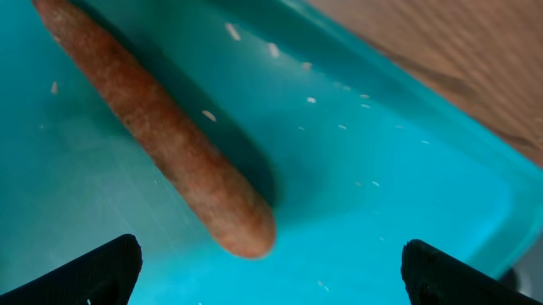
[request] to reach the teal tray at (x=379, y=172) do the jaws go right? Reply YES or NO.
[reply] YES
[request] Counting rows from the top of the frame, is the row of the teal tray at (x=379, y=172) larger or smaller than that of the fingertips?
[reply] smaller
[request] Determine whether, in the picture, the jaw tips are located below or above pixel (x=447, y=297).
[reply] above
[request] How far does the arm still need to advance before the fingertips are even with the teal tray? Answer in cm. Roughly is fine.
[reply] around 6 cm
